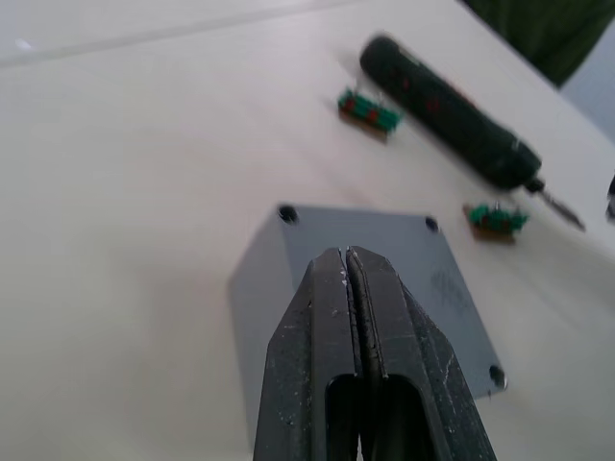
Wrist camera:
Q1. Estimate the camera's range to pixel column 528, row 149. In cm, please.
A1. Approx. 30.3 cm.

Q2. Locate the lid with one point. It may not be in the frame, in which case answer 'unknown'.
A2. column 445, row 287

